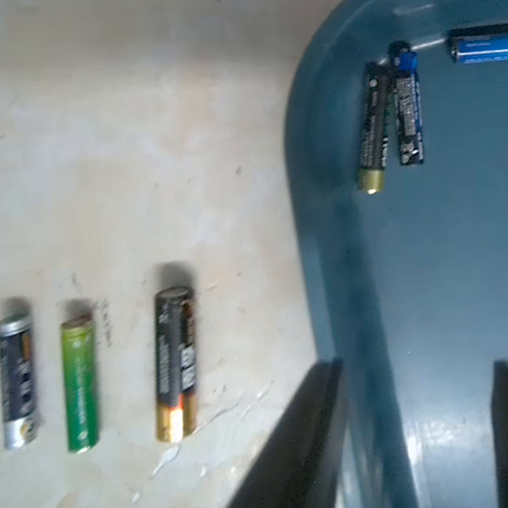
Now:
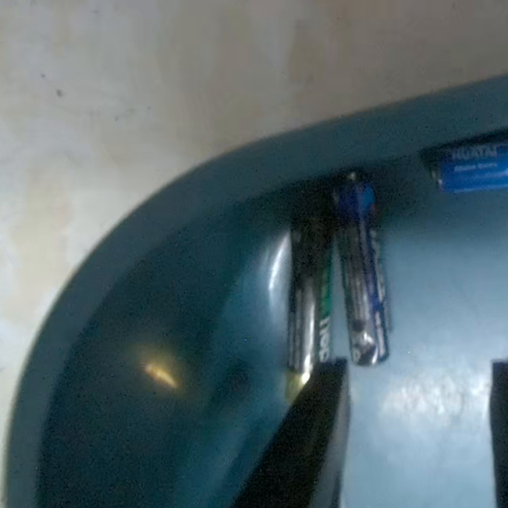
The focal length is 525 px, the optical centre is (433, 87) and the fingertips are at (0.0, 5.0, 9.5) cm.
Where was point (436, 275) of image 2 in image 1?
[453, 111]
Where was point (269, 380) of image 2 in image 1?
[345, 177]
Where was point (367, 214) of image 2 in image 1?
[414, 71]
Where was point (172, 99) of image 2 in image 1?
[291, 5]
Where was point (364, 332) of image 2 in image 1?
[410, 144]
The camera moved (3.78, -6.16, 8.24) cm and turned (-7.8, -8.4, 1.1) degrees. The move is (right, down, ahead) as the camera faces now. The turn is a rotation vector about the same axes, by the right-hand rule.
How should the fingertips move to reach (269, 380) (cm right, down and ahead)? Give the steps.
Same point in image 1: (345, 177)
Lens distortion: small
Corrected for the turn = (345, 177) rotated by (7.8, 8.4, -1.1) degrees = (425, 105)
Parallax in y = 105 - 380 = -275 px
Pixels from centre = 105 - 87 = 18 px
Depth = (focal length * move down - pixels from centre * move ahead) / parallax = (525 * (-6.16) - 18 * 8.24) / (-275) = (-3234 - 148.32) / (-275) = -3382.32 / (-275) = 12.3 cm
Right of the camera ≈ -3.8 cm
Down from the camera ≈ 6.4 cm
From the fingertips = (right, down, depth) - fingertips = (-3.8, 6.4, 12.3) - (0.0, 5.0, 9.5) = (-3.8, 1.4, 2.8) cm
Is that point where the fingertips would close? no
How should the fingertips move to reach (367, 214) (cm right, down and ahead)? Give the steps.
Same point in image 1: (414, 71)
Lens distortion: small
Corrected for the turn = (414, 71) rotated by (7.8, 8.4, -1.1) degrees = (491, -2)
Parallax in y = -2 - 214 = -216 px
Pixels from centre = -2 - 87 = -89 px
Depth = (focal length * move down - pixels from centre * move ahead) / parallax = (525 * (-6.16) - (-89) * 8.24) / (-216) = (-3234 - (-733.36)) / (-216) = -2500.64 / (-216) = 11.6 cm
Right of the camera ≈ -1.5 cm
Down from the camera ≈ 2.6 cm
From the fingertips = (right, down, depth) - fingertips = (-1.5, 2.6, 11.6) - (0.0, 5.0, 9.5) = (-1.5, -2.4, 2.1) cm
Is that point where the fingertips would close? no
